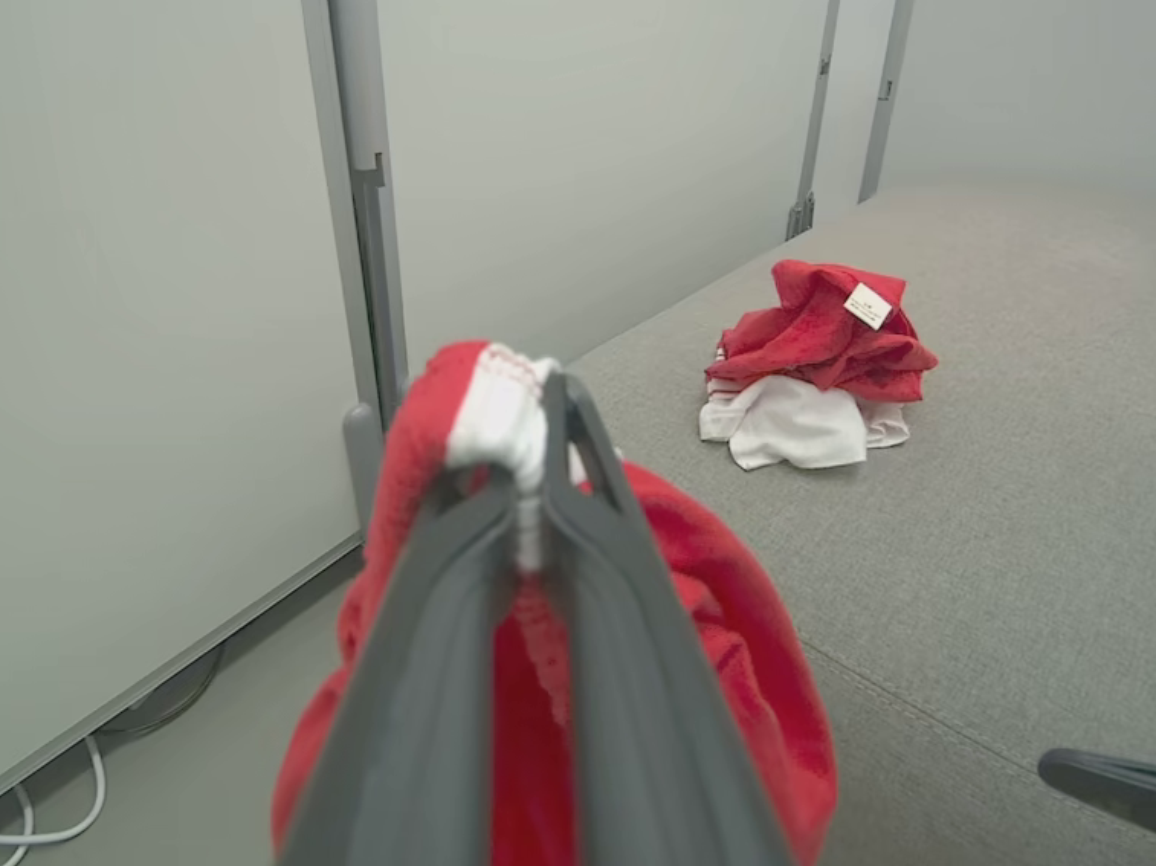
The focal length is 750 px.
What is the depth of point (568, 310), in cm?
105.7
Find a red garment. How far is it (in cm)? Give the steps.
Pixel: (802, 341)
Endpoints: (819, 387), (832, 264)
Size in pixels = √((832 − 819)² + (387 − 264)²) = 124 px
Physical size ≈ 8.3 cm
Depth = focal length × physical size / size in pixels = 750 × 8.3 / 124 = 50.2 cm
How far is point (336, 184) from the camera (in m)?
0.704
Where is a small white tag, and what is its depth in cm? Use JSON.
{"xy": [863, 303], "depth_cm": 47.0}
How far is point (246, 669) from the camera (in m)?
0.792
